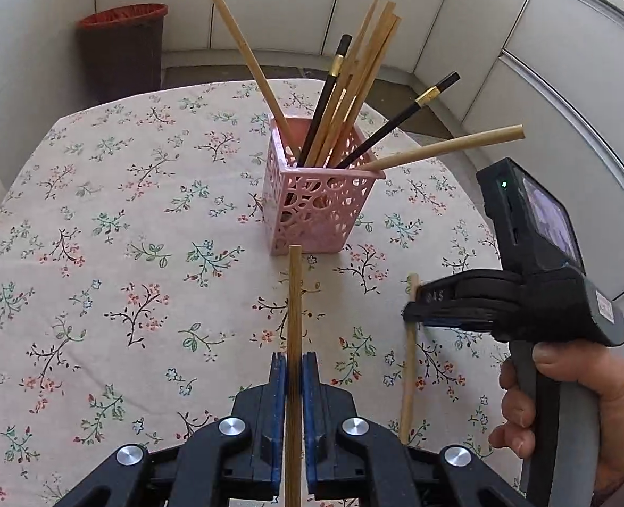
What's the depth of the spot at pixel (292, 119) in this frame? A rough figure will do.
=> 10 in
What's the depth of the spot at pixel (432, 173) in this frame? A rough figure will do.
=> 17 in
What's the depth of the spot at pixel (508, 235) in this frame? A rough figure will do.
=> 6 in
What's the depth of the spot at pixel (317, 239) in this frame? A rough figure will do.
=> 11 in
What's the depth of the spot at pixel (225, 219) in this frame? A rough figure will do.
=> 12 in
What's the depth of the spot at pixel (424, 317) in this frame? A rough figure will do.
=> 10 in
